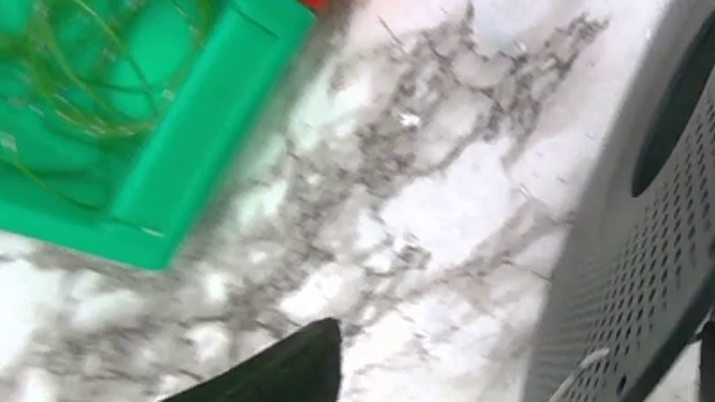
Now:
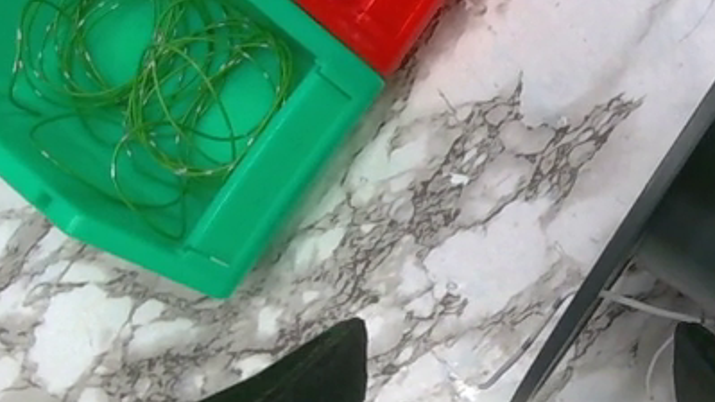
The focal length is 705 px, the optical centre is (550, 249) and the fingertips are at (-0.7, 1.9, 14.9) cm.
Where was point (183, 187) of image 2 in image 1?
[103, 145]
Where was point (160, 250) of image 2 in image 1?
[79, 226]
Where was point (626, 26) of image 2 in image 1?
out of view
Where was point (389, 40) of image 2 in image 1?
out of view
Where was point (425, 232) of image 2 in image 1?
[378, 181]
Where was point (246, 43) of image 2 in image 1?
out of view
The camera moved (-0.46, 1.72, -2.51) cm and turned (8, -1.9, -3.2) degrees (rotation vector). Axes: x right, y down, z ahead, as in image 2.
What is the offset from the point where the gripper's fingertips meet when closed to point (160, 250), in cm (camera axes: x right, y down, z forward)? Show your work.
Same point in image 1: (79, 226)
Lens distortion: small
Corrected for the turn = (79, 226) rotated by (-8, 1.9, 3.2) degrees = (110, 299)
Parallax in x = 110 - 160 = -50 px
Pixels from centre = 110 - 550 = -440 px
Depth = (focal length * move right - pixels from centre * move ahead) / parallax = (705 * (-0.46) - (-440) * (-2.51)) / (-50) = (-324.3 - 1104.4) / (-50) = -1428.7 / (-50) = 28.6 cm
Right of the camera: about -16.0 cm
Down from the camera: about 0.0 cm
From the fingertips = (right, down, depth) - fingertips = (-16.0, 0.0, 28.6) - (-0.7, 1.9, 14.9) = (-15.3, -1.9, 13.7) cm
Is that point where the fingertips would close? no
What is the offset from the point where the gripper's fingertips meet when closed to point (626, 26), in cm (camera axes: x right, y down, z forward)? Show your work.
Same point in image 1: out of view, so can't triangulate
Estimated depth: about 33.2 cm
Right of the camera = (x - centre x) * depth / focal length = (626 - 550) * 33.2 / 705 = 3.6 cm
Down from the camera = (y - centre y) * depth / focal length = (26 - 249) * 33.2 / 705 = -10.5 cm
From the fingertips = (right, down, depth) - fingertips = (3.6, -10.5, 33.2) - (-0.7, 1.9, 14.9) = (4.3, -12.4, 18.3) cm
Is that point where the fingertips would close? no
